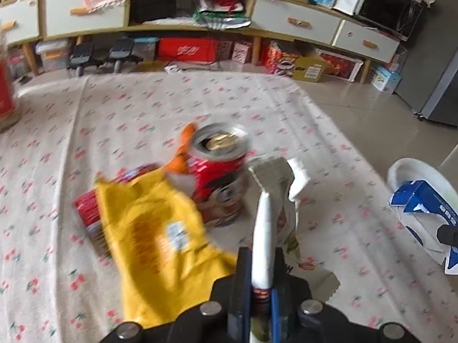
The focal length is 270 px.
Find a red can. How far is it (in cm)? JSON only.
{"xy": [219, 148], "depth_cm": 19.8}
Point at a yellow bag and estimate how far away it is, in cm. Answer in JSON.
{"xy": [166, 260], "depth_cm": 16.2}
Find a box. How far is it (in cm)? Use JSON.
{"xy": [180, 49], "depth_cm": 105.8}
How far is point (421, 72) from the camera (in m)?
1.358
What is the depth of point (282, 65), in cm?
117.5
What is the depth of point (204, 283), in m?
0.162
